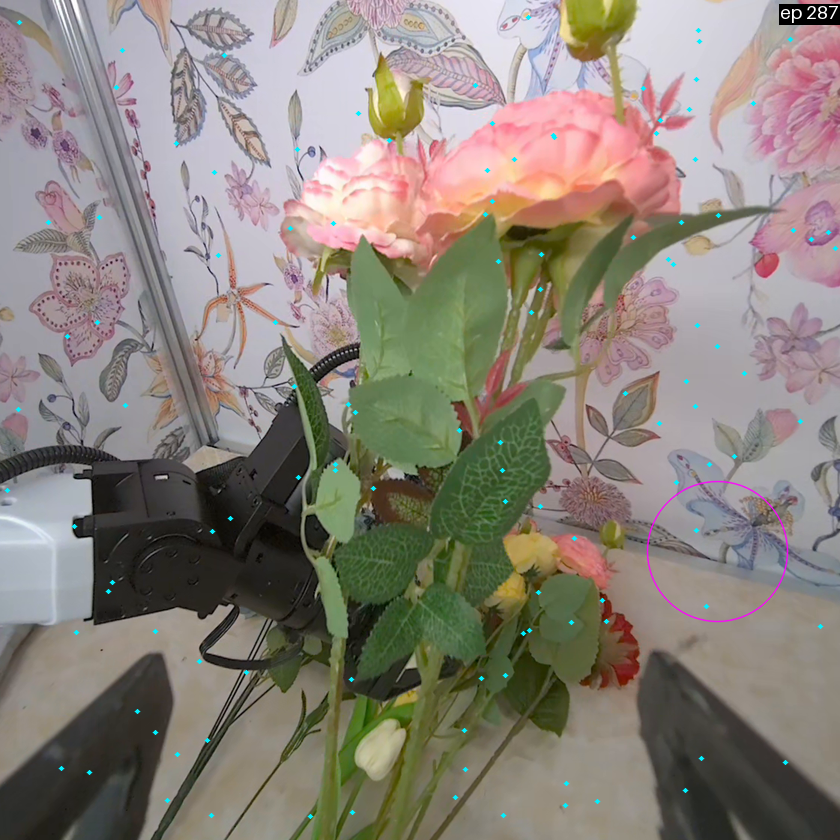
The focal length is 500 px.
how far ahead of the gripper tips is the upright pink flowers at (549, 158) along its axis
Around 10.2 cm forward.

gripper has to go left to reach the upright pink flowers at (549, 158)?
Nope

